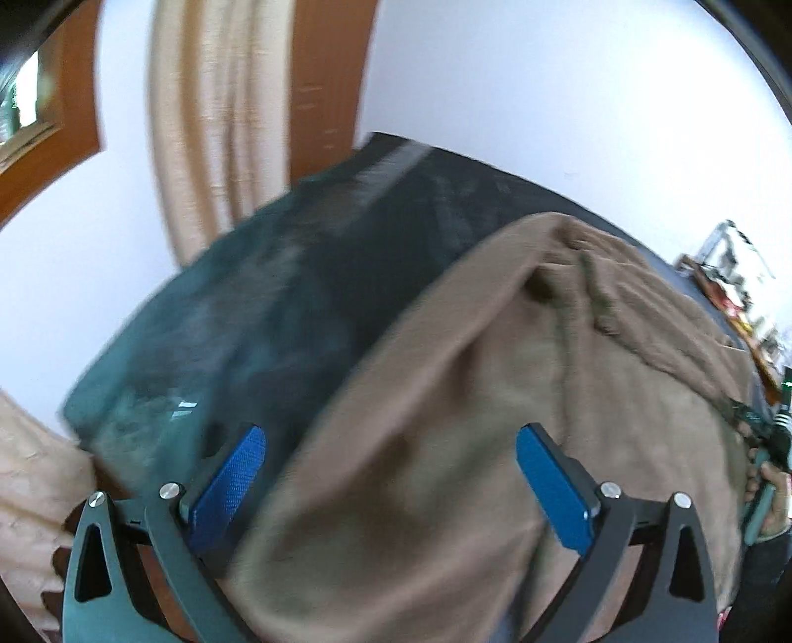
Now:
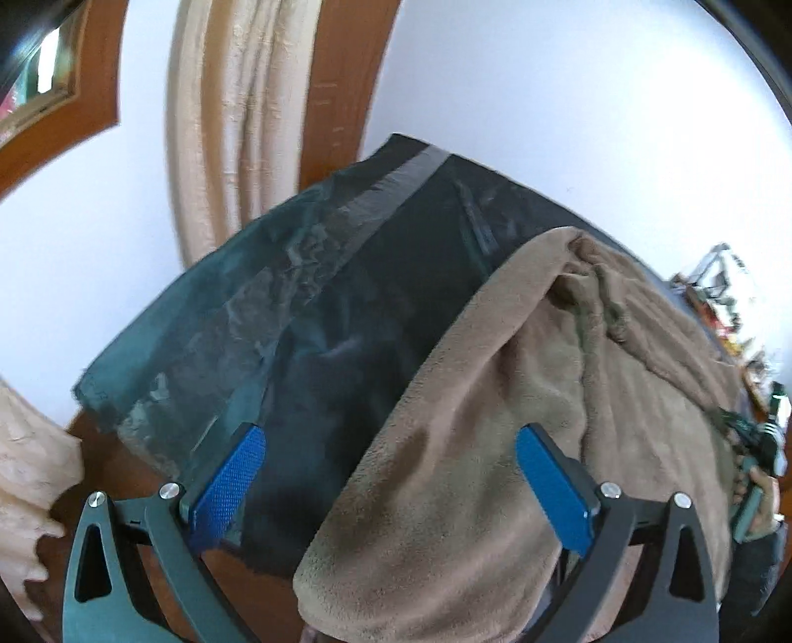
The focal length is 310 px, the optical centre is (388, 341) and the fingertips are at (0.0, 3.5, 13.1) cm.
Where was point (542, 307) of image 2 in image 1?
[514, 304]
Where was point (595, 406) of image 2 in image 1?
[576, 409]
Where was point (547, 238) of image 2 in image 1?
[523, 226]
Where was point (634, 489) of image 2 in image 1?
[629, 490]
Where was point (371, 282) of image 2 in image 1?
[324, 289]
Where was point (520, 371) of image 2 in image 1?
[481, 377]
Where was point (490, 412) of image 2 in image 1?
[438, 424]
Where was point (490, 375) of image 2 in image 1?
[439, 383]
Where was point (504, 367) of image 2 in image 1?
[462, 373]
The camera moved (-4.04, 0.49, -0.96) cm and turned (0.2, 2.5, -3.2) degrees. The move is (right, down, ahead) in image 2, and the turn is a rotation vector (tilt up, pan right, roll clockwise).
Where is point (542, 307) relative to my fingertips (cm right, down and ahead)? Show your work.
In image 1: (514, 304)
Lens distortion: too large to triangulate
Depth ≈ 24.7 cm
Right of the camera ≈ 13.5 cm
Down from the camera ≈ -2.9 cm
From the fingertips = (right, down, depth) − fingertips = (13.5, -2.9, 24.7) − (0.0, 3.5, 13.1) = (13.5, -6.4, 11.6) cm
Between the fingers? no
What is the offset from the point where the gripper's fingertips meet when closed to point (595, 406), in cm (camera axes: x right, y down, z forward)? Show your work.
In image 1: (576, 409)
Lens distortion: too large to triangulate
Depth ≈ 18.3 cm
Right of the camera ≈ 15.0 cm
Down from the camera ≈ 4.7 cm
From the fingertips = (right, down, depth) − fingertips = (15.0, 4.7, 18.3) − (0.0, 3.5, 13.1) = (15.0, 1.2, 5.2) cm
Between the fingers? no
